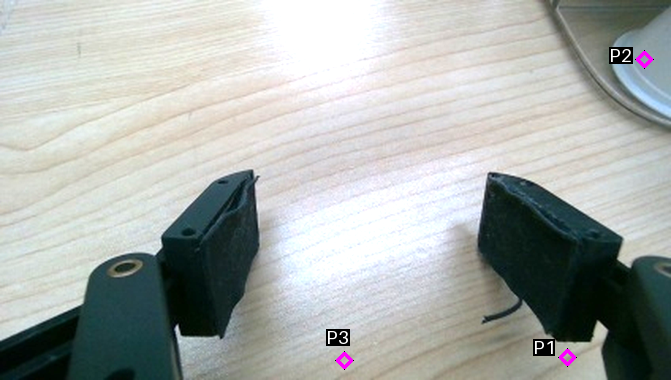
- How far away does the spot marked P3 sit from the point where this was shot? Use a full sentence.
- Looking through the camera, the spot marked P3 is about 3.7 inches away.
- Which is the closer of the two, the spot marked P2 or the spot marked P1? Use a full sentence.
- Checking the spot marked P2 against the spot marked P1, the one with less depth is the spot marked P1.
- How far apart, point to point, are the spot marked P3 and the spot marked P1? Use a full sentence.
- In the real scene, the spot marked P3 and the spot marked P1 are separated by 2.4 inches, point to point.
